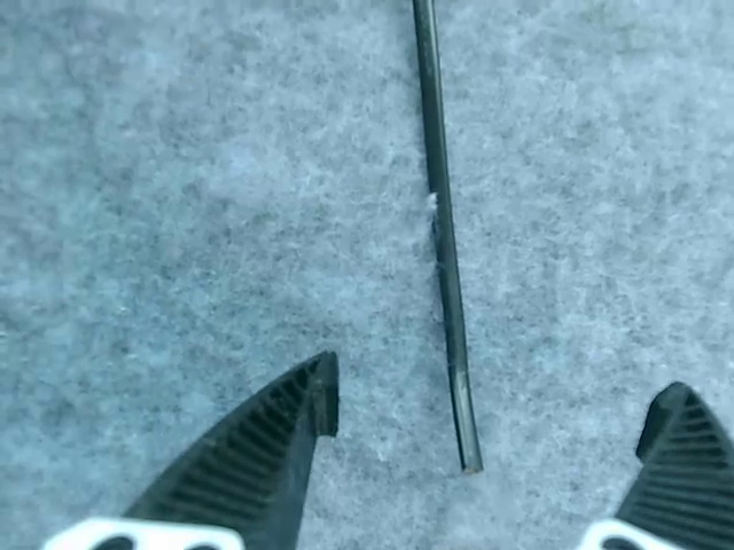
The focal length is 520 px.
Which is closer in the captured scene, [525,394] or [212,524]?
[212,524]

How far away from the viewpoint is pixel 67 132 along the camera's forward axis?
0.423 ft

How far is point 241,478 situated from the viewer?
0.285 feet

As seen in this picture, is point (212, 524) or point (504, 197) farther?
point (504, 197)

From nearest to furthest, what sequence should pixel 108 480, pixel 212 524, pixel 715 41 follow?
pixel 212 524, pixel 108 480, pixel 715 41

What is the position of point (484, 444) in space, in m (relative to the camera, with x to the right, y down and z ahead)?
(0.026, 0.043, 0.131)

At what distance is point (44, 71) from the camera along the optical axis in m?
0.130

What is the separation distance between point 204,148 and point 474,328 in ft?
0.270

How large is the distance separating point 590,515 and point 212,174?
129 millimetres

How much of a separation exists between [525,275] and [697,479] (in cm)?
6.2

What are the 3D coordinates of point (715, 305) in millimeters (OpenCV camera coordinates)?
(89, 8, 139)

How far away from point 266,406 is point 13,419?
68mm

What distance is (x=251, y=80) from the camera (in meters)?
0.133

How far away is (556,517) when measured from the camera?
0.131 m

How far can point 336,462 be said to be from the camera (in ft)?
0.420

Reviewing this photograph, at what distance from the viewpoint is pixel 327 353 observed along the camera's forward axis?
0.128 m

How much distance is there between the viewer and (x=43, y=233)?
12.7 centimetres
